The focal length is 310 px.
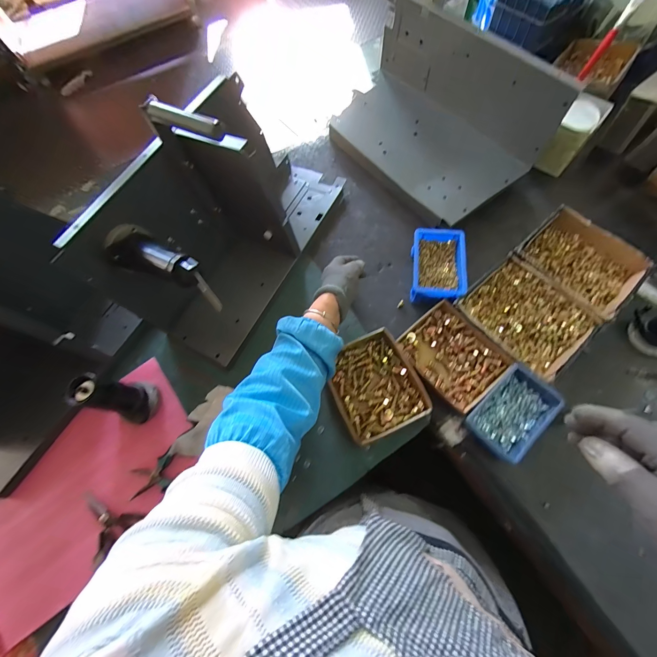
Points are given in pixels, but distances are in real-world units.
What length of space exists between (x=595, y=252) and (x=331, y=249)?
22.13 inches

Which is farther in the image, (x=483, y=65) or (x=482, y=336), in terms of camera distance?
(x=483, y=65)

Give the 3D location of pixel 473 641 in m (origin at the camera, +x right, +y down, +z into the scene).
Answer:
(0.101, 0.218, 0.213)

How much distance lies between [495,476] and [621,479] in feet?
0.979

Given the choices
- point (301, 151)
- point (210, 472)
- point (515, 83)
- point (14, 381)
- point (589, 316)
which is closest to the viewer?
point (210, 472)

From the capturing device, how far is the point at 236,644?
0.164m

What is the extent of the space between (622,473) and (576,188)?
31.09 inches

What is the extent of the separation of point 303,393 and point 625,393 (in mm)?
600

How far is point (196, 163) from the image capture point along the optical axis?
546 millimetres

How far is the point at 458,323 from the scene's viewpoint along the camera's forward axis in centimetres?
58.3

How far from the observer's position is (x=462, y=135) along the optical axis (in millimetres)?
755

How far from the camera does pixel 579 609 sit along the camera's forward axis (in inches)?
19.10

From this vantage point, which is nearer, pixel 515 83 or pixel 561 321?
pixel 561 321

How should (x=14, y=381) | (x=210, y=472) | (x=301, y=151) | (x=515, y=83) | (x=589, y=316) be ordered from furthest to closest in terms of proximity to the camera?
(x=301, y=151) > (x=515, y=83) > (x=589, y=316) > (x=14, y=381) > (x=210, y=472)

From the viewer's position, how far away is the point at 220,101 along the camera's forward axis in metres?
0.557

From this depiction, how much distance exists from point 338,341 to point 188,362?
0.337 metres

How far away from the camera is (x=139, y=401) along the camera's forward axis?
1.755ft

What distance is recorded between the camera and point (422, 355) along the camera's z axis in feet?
1.917

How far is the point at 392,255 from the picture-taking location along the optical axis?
27.25 inches

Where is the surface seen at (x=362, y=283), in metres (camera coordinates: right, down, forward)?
(0.073, -0.096, 0.660)

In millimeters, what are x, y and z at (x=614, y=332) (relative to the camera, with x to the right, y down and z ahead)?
(546, 7, 587)

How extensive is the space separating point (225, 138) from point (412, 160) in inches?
19.02

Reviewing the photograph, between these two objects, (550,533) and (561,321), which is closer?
(550,533)
